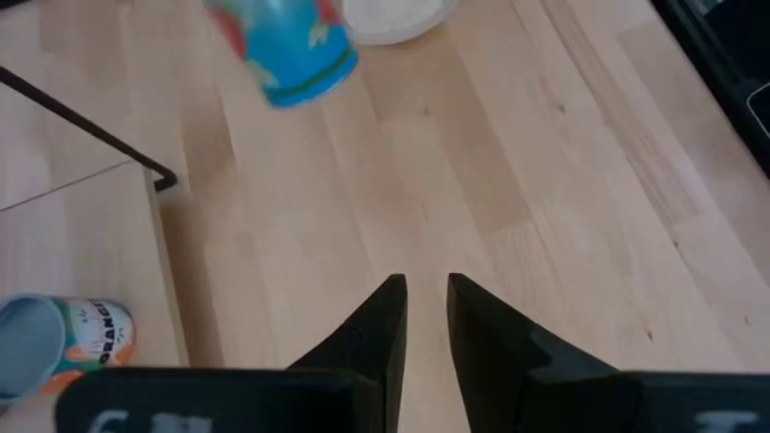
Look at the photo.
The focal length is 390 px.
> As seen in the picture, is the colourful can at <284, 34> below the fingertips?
No
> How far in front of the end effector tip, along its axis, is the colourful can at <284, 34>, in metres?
Approx. 0.131 m
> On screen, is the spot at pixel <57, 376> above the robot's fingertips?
No
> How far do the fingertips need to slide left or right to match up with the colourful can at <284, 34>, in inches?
2.6 in to the left
